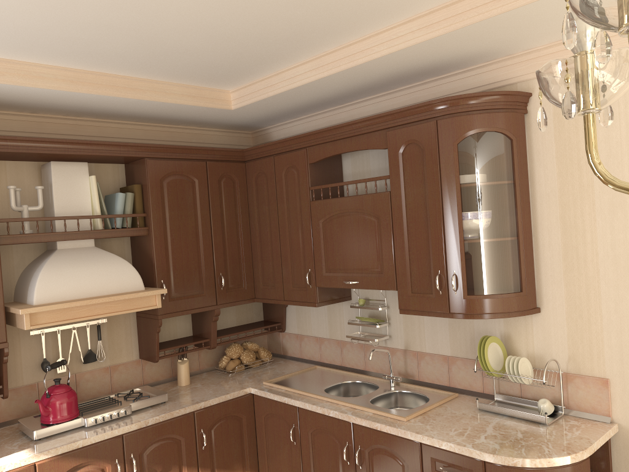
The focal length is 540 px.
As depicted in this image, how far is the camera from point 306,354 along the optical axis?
377 cm

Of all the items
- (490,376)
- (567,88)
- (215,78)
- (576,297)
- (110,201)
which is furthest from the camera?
(110,201)

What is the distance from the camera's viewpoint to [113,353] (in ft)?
10.8

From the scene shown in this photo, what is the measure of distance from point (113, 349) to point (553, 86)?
3.22 m

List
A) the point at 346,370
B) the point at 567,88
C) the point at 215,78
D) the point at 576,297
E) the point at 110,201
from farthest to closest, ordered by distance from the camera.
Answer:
the point at 346,370 → the point at 110,201 → the point at 215,78 → the point at 576,297 → the point at 567,88

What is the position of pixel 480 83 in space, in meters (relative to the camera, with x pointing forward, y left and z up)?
(2.69, -0.82, 0.75)

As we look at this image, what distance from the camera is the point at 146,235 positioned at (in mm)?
3235

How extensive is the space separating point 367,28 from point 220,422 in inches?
87.8

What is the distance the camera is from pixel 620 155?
7.44 ft

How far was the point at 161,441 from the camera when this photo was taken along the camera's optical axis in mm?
2858

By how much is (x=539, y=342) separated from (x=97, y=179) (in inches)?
103

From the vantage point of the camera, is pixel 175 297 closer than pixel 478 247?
No

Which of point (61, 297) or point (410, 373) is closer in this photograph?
point (61, 297)

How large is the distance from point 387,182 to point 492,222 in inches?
32.6

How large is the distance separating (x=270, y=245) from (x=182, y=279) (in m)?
0.60

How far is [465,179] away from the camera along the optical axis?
2.50m

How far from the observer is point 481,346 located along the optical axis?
2.58 m

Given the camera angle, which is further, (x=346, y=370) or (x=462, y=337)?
(x=346, y=370)

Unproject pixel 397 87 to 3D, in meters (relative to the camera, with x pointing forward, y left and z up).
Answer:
(3.00, -0.46, 0.82)

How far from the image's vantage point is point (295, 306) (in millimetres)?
3845

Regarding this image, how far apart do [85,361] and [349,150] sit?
6.38 feet

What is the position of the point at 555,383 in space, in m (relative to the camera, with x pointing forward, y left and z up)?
(2.42, -1.07, -0.66)

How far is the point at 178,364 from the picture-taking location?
135 inches
